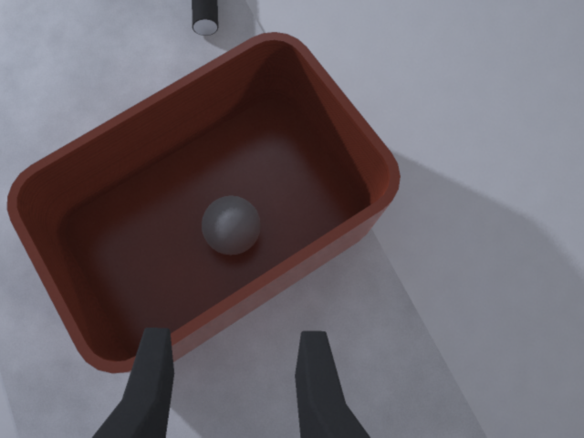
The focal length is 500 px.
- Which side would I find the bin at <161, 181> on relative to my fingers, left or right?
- Left
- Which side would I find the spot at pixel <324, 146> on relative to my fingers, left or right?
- Right
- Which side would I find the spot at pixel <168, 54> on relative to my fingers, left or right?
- Left
